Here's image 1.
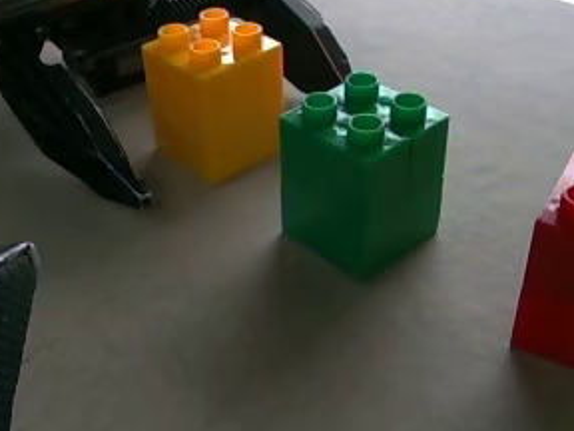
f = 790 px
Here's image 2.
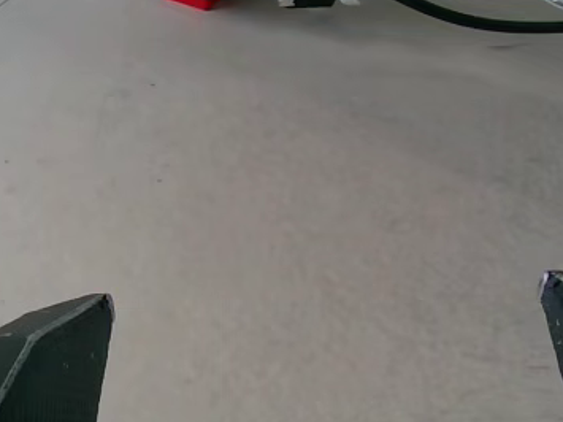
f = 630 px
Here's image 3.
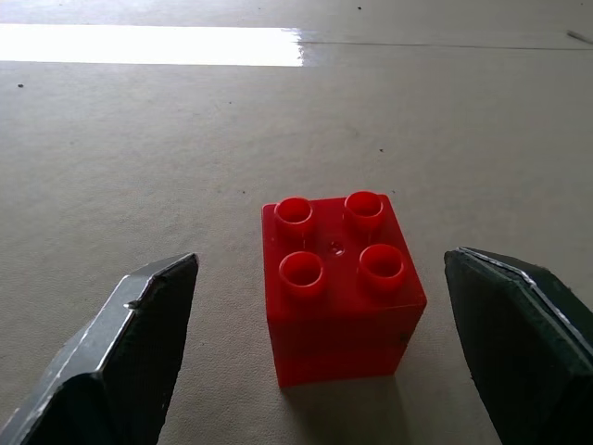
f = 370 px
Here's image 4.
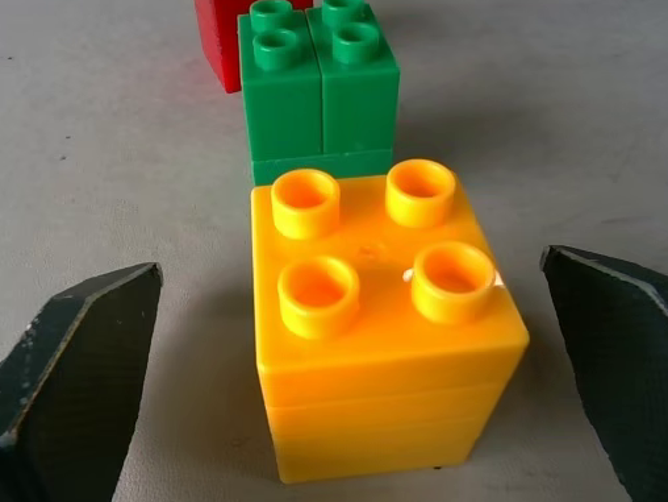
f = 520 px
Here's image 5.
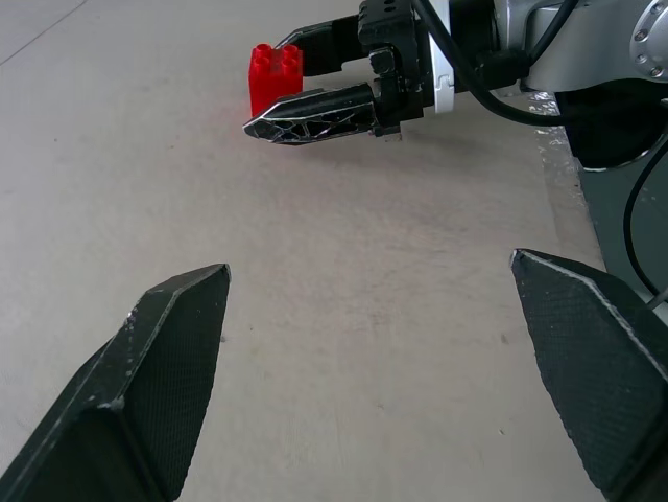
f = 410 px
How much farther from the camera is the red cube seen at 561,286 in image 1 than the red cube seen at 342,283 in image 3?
9.8cm

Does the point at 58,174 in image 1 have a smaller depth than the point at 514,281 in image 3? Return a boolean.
false

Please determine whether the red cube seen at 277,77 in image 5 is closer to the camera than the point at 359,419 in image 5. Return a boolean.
false

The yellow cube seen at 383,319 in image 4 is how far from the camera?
6.6cm

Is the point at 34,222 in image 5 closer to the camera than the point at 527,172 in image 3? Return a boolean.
false

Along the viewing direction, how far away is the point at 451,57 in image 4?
17.6cm

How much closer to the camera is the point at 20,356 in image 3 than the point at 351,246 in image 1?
10.5cm

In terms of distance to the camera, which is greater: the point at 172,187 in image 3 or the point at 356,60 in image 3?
the point at 356,60 in image 3

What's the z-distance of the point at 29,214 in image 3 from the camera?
13.9cm

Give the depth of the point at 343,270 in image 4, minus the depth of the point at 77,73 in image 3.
-14.0cm

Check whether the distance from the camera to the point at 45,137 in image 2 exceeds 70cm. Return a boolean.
false

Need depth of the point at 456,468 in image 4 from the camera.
8.5cm

